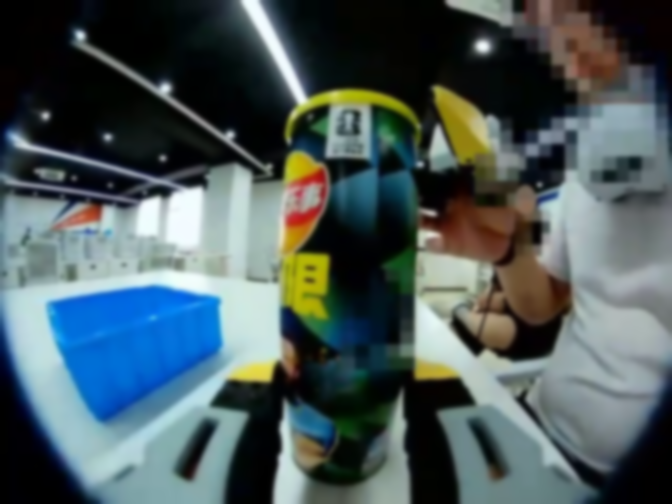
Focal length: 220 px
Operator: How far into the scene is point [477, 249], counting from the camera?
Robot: The depth of point [477, 249] is 19.7 centimetres.
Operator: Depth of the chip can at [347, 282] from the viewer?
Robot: Seen from the camera, the chip can at [347, 282] lies at a depth of 7.8 centimetres.
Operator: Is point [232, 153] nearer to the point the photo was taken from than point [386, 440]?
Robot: no
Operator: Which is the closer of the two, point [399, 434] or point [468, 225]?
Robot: Of point [399, 434] and point [468, 225], the lower depth value goes to point [399, 434].
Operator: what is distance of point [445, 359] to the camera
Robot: The range from the camera to point [445, 359] is 25.0 centimetres.
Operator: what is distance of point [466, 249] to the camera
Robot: From the look of it, point [466, 249] is 20.3 centimetres from the camera.
